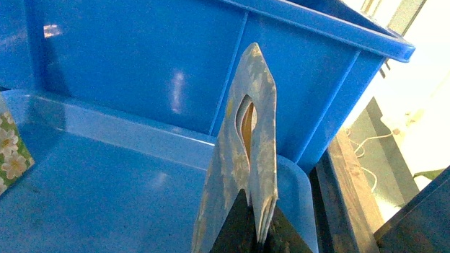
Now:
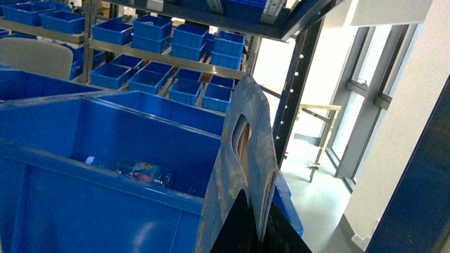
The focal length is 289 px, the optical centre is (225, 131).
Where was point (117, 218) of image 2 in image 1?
[156, 31]
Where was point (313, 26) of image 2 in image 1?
out of view
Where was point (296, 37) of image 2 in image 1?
out of view
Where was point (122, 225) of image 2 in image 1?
[164, 41]
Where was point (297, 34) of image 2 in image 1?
out of view
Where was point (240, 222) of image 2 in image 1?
on the gripper
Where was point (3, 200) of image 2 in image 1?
[3, 5]
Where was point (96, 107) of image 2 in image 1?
out of view
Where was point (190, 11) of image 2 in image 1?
out of view
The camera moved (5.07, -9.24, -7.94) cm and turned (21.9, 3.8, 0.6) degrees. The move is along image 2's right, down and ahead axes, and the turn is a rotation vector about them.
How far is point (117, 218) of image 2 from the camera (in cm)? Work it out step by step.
Match in image 1: (156, 31)
Lens distortion: small
With the camera's turn undone = (156, 31) rotated by (-21.9, -3.8, -0.6) degrees = (139, 145)
Parallax in y = 145 - 218 = -73 px
Pixels from centre = 145 - 131 = 14 px
Depth = (focal length · move down - pixels from centre · move ahead) / parallax = (289 · (-9.24) - 14 · (-7.94)) / (-73) = (-2670.36 - (-111.16)) / (-73) = -2559.2 / (-73) = 35.1 cm
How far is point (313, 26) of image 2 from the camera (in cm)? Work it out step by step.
Match in image 1: out of view, so can't triangulate
Depth by eye ≈ 74.7 cm
